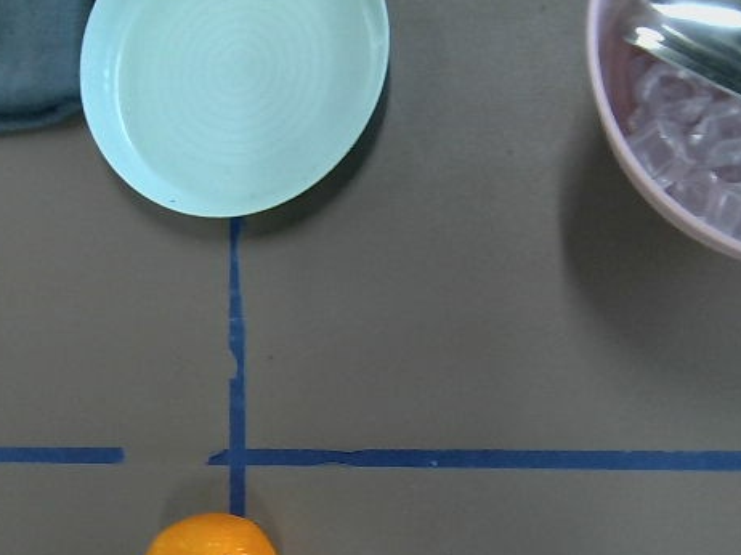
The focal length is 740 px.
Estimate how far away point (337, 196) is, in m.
0.43
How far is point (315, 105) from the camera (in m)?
0.43
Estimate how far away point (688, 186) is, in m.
0.34
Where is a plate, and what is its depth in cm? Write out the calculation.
Location: (228, 95)
Endpoints: (84, 102), (376, 102)
Span in the image = 376 - 84 = 292 px
Actual span ≈ 17.6 cm
Distance = focal length × actual span / span in the image = 740 × 17.6 / 292 = 44.6 cm
